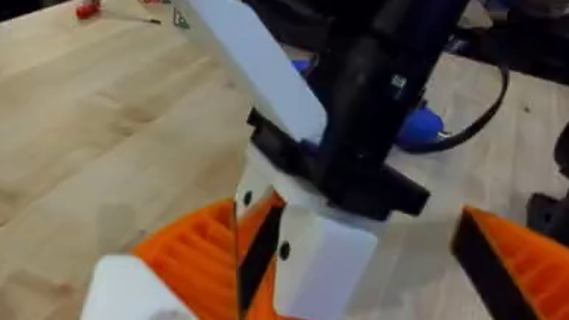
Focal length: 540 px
How far is it from the spot at pixel (255, 99) over to the spot at pixel (391, 252), in centimetres?
25.5
Need the farther of the spot at pixel (255, 99) and the spot at pixel (409, 170) from the camera.
spot at pixel (409, 170)
Please determine how far apart the spot at pixel (243, 189) and the spot at pixel (130, 53) are. Give it in centimetres.
44.8
Identify whichever of the spot at pixel (438, 241) and the spot at pixel (130, 53) lies farther from the camera.
spot at pixel (130, 53)
Tell me the distance between the camera and the spot at pixel (391, 252). Give it in centimetres.
46.0
What is the distance between the camera and the spot at pixel (19, 297), in centimetres?
33.7
From this vantage point, how far off is the spot at pixel (243, 189), in centimetres?
32.9
